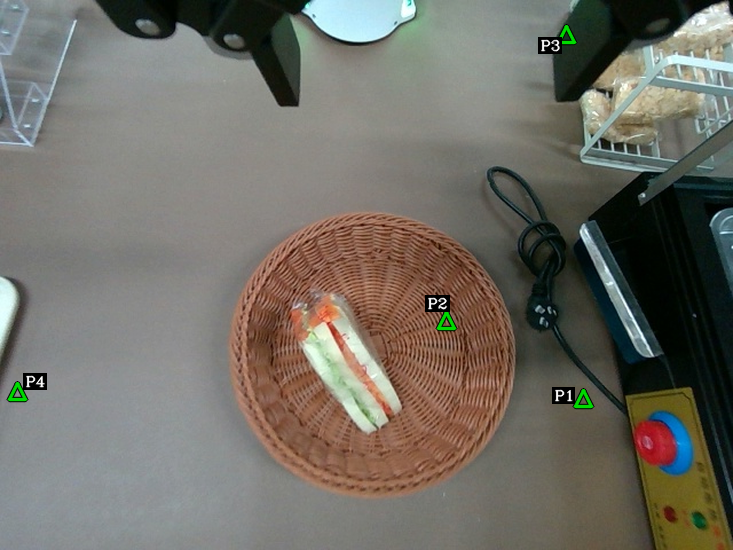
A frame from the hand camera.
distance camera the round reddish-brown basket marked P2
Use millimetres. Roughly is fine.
515
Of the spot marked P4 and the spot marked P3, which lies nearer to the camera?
spot marked P3
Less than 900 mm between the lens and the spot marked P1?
Yes
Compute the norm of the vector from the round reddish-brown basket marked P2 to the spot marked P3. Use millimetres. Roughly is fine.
404
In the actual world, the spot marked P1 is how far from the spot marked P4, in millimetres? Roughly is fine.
615
